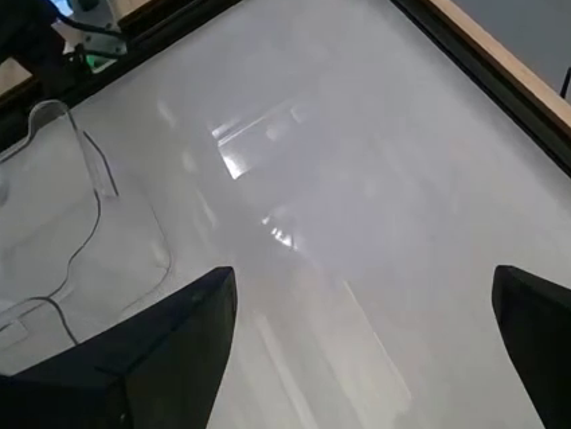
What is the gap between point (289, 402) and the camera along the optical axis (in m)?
0.328

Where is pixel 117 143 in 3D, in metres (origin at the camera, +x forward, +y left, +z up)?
(0.512, 0.189, 0.081)

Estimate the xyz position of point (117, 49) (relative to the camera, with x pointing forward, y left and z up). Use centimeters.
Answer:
(54.6, 20.3, 20.1)

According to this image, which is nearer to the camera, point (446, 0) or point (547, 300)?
point (547, 300)

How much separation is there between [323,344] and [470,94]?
25.3cm

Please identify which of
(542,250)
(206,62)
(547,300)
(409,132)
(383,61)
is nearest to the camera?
(547,300)

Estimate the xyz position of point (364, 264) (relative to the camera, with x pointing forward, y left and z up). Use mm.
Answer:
(350, -65, -40)

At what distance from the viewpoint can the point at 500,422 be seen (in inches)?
10.77

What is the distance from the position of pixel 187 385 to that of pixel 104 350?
0.062ft

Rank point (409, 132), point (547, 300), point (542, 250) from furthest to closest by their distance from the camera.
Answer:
point (409, 132) > point (542, 250) > point (547, 300)

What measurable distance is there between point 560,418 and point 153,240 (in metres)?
0.402

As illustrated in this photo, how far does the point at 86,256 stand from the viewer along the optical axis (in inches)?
18.01

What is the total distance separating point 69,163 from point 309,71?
29.8 cm

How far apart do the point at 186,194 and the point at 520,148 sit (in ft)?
1.023

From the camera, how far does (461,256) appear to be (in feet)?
1.065

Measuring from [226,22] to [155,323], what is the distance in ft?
1.738

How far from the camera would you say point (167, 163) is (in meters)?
0.473

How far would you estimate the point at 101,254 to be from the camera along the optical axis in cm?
45.2

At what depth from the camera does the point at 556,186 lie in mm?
319

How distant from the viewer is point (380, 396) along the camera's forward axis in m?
0.307

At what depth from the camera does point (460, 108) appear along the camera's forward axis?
376 mm

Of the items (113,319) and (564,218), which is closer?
(564,218)
